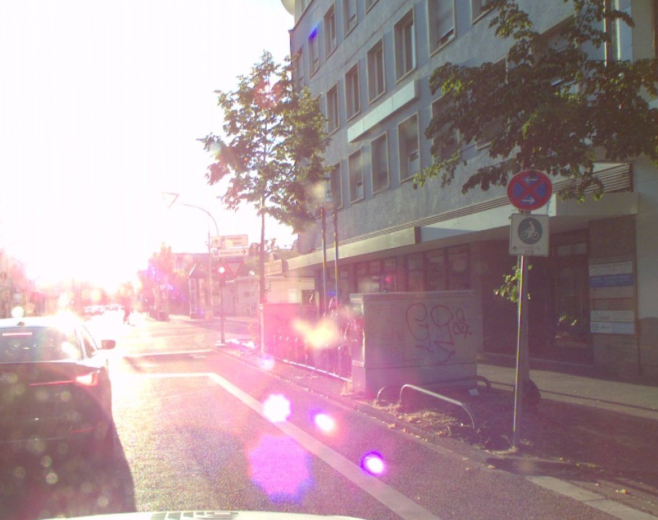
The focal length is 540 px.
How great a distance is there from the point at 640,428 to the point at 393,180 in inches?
492

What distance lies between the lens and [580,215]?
1105 centimetres

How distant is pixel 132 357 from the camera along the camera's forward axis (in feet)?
50.8

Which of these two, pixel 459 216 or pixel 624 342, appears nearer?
pixel 624 342

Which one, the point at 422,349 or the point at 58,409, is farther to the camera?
the point at 422,349

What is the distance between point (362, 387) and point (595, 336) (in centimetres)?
496

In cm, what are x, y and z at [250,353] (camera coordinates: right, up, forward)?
(-245, -280, 1634)

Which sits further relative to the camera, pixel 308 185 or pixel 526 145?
pixel 308 185

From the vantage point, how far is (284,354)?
1539 cm

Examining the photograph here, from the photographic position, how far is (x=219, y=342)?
2199cm

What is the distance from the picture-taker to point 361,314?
9309 mm

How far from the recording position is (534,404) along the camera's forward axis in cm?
739

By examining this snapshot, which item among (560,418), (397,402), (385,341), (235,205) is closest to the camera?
(560,418)

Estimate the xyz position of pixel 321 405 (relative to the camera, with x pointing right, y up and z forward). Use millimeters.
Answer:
(-167, -2197, 8431)

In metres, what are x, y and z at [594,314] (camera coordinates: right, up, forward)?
(4.70, -1.07, 11.76)

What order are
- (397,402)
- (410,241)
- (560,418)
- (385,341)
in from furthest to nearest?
(410,241), (385,341), (397,402), (560,418)

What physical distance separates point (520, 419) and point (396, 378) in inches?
104

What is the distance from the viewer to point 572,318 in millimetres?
14811

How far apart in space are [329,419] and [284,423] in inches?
26.3

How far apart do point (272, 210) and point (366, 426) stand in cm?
1020

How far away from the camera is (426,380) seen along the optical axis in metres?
8.88

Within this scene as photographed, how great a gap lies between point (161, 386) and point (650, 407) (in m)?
7.39

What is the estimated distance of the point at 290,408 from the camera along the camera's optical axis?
315 inches
